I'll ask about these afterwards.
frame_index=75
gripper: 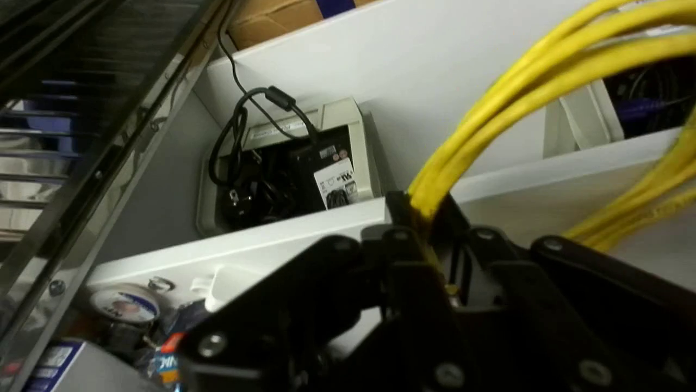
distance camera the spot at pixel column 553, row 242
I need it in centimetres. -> 12.2 centimetres
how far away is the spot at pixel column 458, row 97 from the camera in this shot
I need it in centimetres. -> 54.4 centimetres
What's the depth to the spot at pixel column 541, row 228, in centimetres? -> 23.3 centimetres
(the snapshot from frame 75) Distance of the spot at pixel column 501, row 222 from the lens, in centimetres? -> 23.1 centimetres
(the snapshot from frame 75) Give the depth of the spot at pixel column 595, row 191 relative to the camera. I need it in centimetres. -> 21.2 centimetres
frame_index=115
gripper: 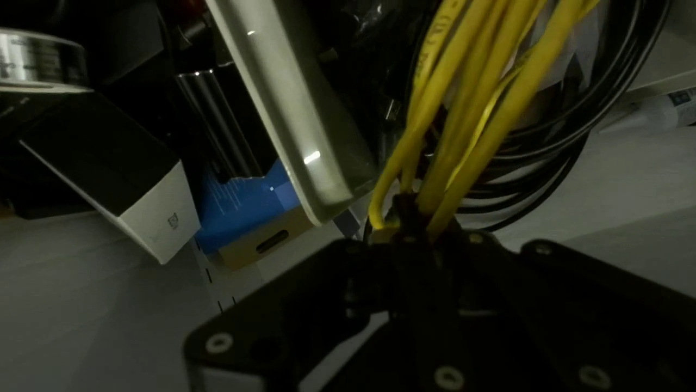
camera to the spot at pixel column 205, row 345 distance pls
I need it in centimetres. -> 8.1 centimetres
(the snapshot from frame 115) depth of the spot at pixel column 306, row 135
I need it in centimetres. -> 14.2 centimetres
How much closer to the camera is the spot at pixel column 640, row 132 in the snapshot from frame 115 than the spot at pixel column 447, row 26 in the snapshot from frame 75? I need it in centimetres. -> 15.3 centimetres
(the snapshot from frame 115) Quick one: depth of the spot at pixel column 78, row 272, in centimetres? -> 29.5 centimetres
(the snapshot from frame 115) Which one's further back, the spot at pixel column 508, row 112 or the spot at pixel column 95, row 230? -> The spot at pixel column 95, row 230
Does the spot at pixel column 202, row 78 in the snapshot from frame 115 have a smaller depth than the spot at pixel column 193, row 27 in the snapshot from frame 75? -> Yes
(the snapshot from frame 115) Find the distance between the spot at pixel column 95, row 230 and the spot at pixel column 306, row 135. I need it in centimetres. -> 26.0 centimetres
